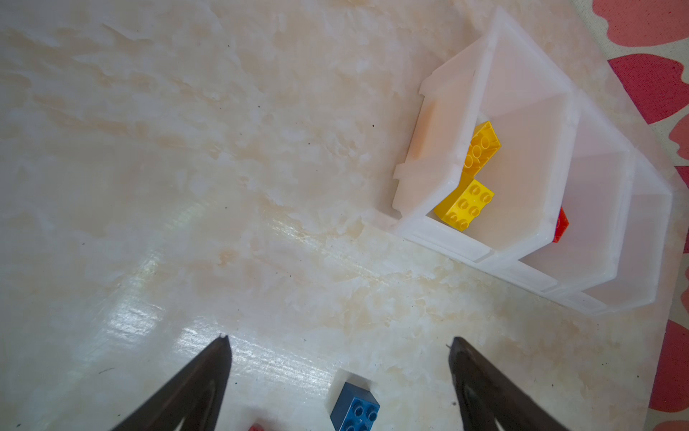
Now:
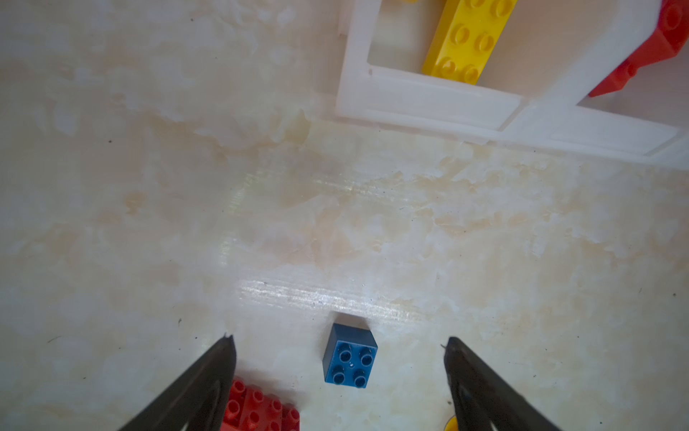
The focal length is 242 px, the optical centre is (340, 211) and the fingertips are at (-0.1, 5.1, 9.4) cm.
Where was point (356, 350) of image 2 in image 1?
[365, 407]
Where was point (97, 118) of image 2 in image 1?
[222, 189]
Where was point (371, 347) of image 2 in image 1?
[375, 405]
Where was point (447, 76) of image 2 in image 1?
[451, 222]
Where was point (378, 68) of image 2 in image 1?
[427, 217]
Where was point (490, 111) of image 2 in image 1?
[473, 250]
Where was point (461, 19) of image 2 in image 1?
[465, 197]
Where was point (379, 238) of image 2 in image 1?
[389, 316]
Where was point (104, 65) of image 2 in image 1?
[241, 155]
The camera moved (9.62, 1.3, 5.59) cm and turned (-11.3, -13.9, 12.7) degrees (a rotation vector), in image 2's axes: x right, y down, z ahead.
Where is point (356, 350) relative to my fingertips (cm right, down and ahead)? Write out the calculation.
Match in image 1: (365, 407)
Lens distortion: small
Corrected for the turn = (365, 407) rotated by (11.3, 13.9, -12.7) degrees = (456, 333)
Disparity in x = 456 - 356 = 100 px
Pixels from centre = 456 - 340 = 116 px
Depth = (focal length * move right - pixels from centre * move ahead) / disparity = (242 * 9.62 - 116 * 5.59) / 100 = (2328.04 - 648.44) / 100 = 1679.6 / 100 = 16.8 cm
Right of the camera ≈ 1.2 cm
Down from the camera ≈ 9.1 cm
Offset = (right, down, depth) - fingertips = (1.2, 9.1, 16.8) - (-0.1, 5.1, 9.4) = (1.3, 4.0, 7.4) cm
Is that point where the fingertips would close? no
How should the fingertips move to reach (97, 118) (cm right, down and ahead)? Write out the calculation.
Match in image 1: (222, 189)
Lens distortion: small
Corrected for the turn = (222, 189) rotated by (11.3, 13.9, -12.7) degrees = (279, 163)
Disparity in x = 279 - 97 = 182 px
Pixels from centre = 279 - 340 = -61 px
Depth = (focal length * move right - pixels from centre * move ahead) / disparity = (242 * 9.62 - (-61) * 5.59) / 182 = (2328.04 - (-340.99)) / 182 = 2669.03 / 182 = 14.7 cm
Right of the camera ≈ -14.8 cm
Down from the camera ≈ -5.3 cm
Offset = (right, down, depth) - fingertips = (-14.8, -5.3, 14.7) - (-0.1, 5.1, 9.4) = (-14.7, -10.4, 5.3) cm
Is that point where the fingertips would close? no
